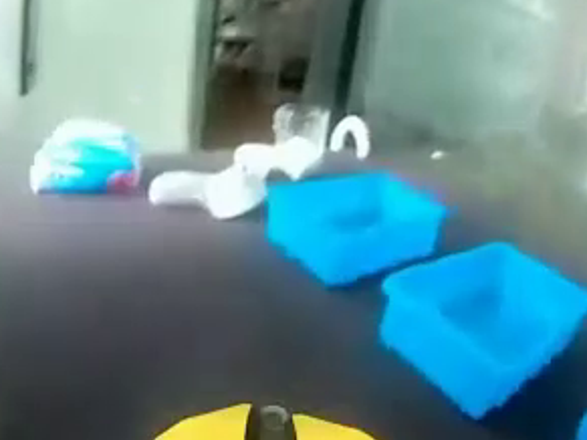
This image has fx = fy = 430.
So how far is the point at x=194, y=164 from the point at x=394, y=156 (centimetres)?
39.2 centimetres
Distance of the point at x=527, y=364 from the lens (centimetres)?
24.3 centimetres
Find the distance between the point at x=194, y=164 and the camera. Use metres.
0.630 metres
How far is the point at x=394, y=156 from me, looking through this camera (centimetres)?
81.1 centimetres
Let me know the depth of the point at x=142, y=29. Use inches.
58.2 inches
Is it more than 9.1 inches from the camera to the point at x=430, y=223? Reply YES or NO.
YES
